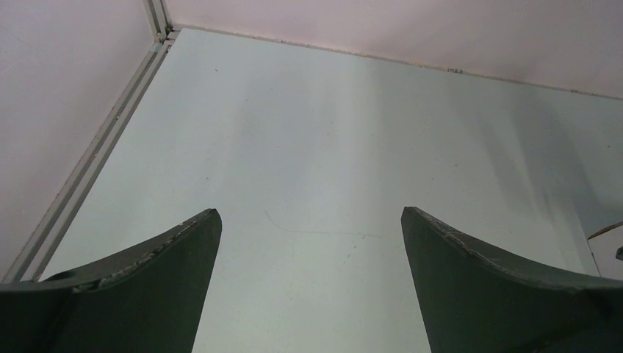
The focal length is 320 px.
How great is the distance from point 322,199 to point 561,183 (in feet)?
1.336

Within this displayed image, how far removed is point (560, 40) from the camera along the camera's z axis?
602 mm

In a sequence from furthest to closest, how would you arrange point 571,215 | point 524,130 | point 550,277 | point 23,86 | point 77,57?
1. point 524,130
2. point 571,215
3. point 77,57
4. point 23,86
5. point 550,277

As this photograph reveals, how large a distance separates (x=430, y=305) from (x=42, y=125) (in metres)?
0.505

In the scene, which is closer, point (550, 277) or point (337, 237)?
point (550, 277)

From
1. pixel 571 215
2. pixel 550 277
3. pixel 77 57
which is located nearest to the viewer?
pixel 550 277

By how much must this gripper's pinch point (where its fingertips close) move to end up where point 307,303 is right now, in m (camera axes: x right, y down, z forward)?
(-0.006, 0.127, 0.216)

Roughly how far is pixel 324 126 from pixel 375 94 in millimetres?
131

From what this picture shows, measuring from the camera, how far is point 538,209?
483 mm

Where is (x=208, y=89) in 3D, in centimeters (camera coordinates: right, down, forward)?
(-17.9, -14.8, 53.5)

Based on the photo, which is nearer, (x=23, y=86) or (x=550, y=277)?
(x=550, y=277)

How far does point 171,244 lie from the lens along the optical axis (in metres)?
0.099

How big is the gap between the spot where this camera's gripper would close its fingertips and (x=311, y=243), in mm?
266

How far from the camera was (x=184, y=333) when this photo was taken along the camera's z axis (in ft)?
0.353

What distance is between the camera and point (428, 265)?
0.378ft

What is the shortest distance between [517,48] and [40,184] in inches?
32.96

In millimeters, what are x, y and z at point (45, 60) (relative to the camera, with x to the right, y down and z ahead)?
(-343, -149, 401)

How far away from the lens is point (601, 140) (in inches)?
23.29

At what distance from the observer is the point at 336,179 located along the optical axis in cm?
46.7

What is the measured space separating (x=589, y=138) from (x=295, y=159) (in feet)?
1.843

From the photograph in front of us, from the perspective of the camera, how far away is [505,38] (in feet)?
1.995

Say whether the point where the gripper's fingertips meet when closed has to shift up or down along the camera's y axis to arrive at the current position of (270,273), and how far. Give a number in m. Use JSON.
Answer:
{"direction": "down", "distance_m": 0.097}

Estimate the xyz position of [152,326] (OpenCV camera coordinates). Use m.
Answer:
(-0.045, 0.041, 0.087)

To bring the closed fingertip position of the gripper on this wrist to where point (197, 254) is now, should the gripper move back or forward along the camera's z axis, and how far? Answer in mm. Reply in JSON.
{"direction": "back", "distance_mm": 30}

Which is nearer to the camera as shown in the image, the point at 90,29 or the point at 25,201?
the point at 25,201

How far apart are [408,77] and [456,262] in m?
0.592

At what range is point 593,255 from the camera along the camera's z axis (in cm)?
44.7
